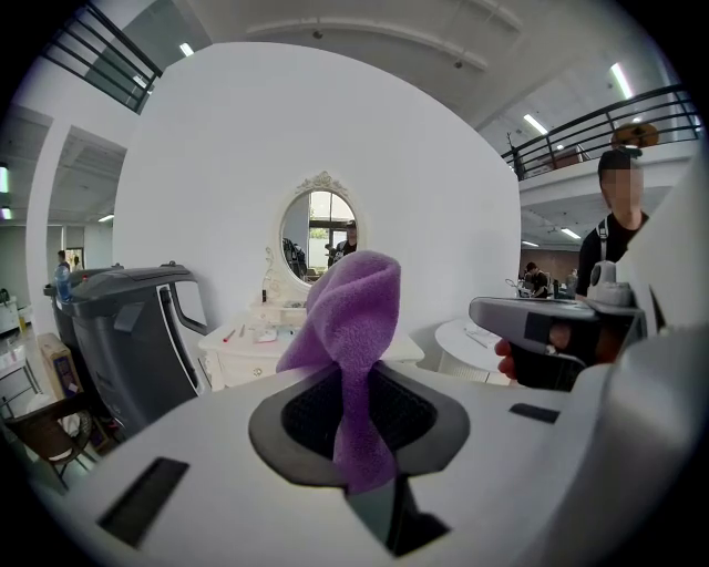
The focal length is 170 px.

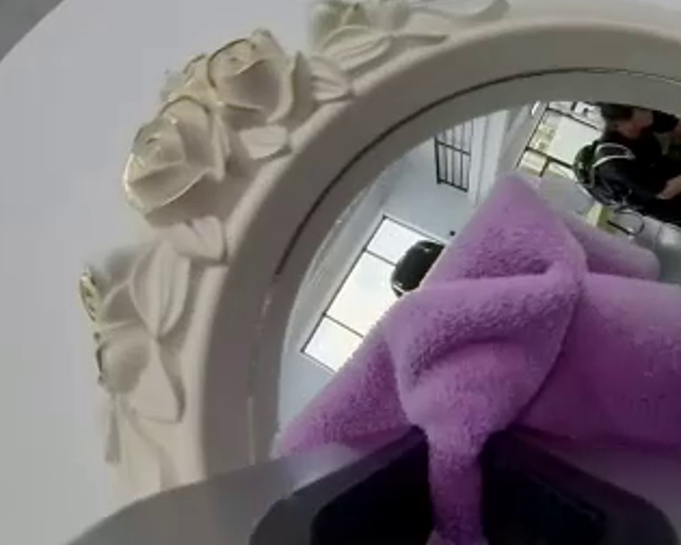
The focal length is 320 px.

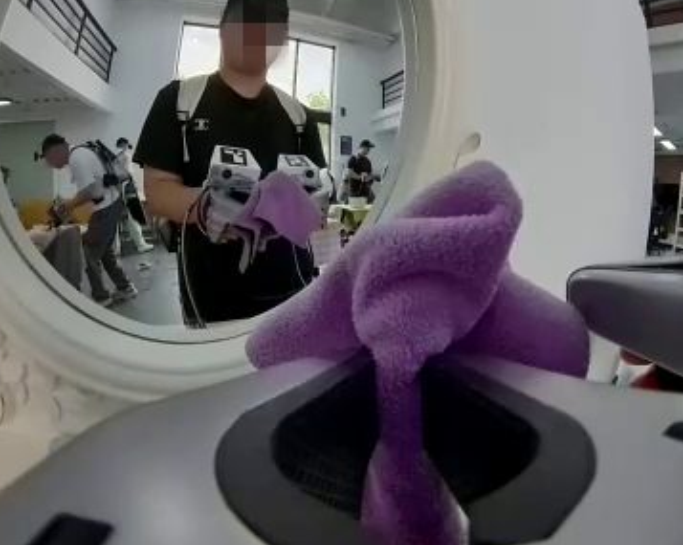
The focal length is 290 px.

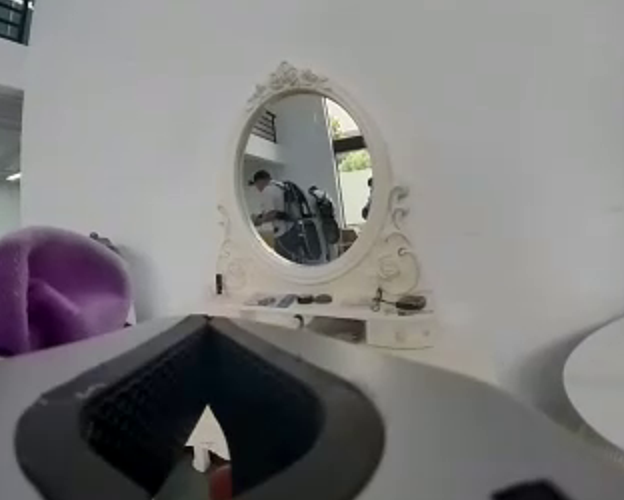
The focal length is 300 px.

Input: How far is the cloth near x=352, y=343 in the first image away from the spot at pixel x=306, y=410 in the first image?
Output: 4.2 centimetres
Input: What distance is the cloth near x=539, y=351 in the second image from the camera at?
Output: 8.1 centimetres
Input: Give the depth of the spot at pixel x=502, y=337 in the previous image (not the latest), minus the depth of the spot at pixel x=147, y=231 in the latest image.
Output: -104.9 centimetres
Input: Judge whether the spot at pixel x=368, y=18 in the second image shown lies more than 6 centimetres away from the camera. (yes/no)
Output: yes
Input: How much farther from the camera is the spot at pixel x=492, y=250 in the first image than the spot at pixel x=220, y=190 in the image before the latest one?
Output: 60.0 centimetres
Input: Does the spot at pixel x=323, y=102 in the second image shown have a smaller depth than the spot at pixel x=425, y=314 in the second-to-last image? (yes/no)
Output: no
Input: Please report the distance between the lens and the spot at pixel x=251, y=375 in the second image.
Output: 13.6 centimetres
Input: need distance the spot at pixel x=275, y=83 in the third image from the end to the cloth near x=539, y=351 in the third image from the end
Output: 14.8 centimetres
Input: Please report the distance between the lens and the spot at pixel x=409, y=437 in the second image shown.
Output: 8.8 centimetres
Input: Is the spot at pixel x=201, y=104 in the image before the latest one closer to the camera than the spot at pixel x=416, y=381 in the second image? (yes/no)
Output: no
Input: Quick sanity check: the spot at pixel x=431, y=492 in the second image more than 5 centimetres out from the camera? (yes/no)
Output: yes
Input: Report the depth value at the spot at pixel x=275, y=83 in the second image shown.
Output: 13.7 centimetres
